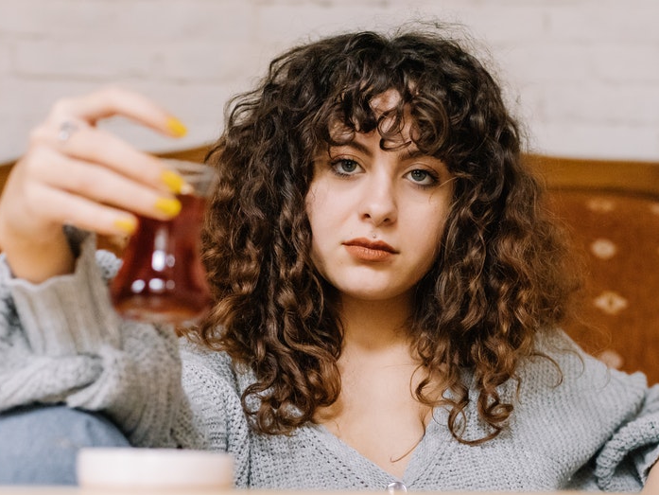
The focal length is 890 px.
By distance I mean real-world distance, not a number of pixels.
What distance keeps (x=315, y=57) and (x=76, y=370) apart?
2.33 feet

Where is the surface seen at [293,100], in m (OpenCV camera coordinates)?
(-0.05, -0.21, 1.25)

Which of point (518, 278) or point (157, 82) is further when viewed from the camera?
point (157, 82)

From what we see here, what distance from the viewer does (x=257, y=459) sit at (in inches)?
43.1

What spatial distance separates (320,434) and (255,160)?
1.30 feet

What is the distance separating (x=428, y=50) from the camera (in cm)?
125

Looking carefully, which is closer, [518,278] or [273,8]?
[518,278]

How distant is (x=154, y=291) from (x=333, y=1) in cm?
132

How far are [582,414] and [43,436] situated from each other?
0.81 m

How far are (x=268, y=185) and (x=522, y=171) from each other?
380 mm

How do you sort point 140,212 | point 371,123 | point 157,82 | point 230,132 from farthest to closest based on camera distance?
1. point 157,82
2. point 230,132
3. point 371,123
4. point 140,212

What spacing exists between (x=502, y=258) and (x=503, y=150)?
0.15m

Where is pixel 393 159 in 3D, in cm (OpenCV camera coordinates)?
(8, -11, 115)

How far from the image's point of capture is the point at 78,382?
0.69 meters

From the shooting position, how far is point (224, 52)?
187 cm

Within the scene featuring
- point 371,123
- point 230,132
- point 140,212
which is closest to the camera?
point 140,212

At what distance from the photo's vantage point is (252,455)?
1096 mm

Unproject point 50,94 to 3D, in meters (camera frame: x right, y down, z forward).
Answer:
(-0.58, -0.32, 1.87)

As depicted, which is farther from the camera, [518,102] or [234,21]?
[234,21]

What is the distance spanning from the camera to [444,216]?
1218 mm

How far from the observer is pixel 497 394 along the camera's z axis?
120 centimetres

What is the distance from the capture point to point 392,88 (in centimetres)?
118

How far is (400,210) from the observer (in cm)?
114
